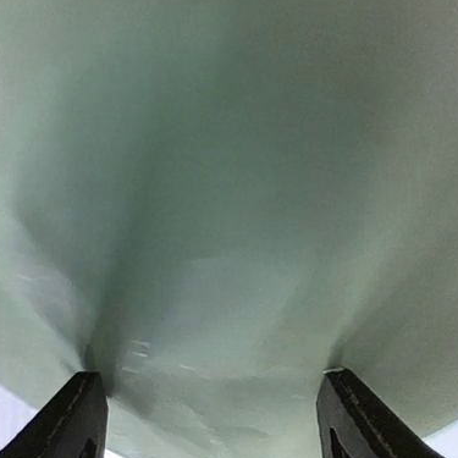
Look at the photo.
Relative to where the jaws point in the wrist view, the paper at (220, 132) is six centimetres up.
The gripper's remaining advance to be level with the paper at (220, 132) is two centimetres.
